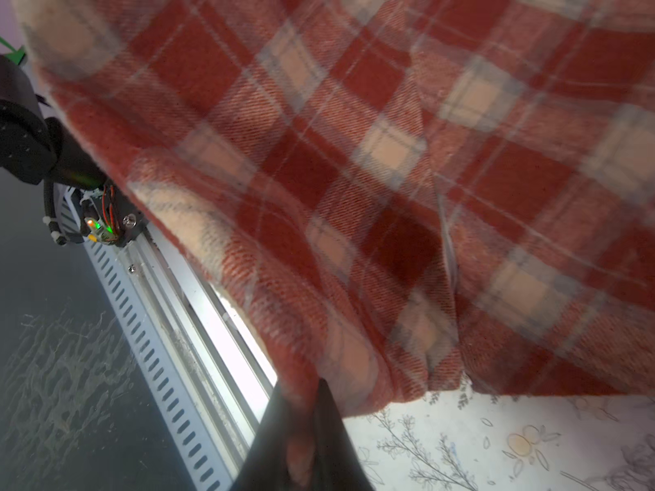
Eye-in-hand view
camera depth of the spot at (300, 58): 18.2 centimeters
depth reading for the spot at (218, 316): 26.2 centimeters
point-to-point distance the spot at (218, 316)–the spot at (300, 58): 21.8 centimeters
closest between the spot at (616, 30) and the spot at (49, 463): The spot at (616, 30)
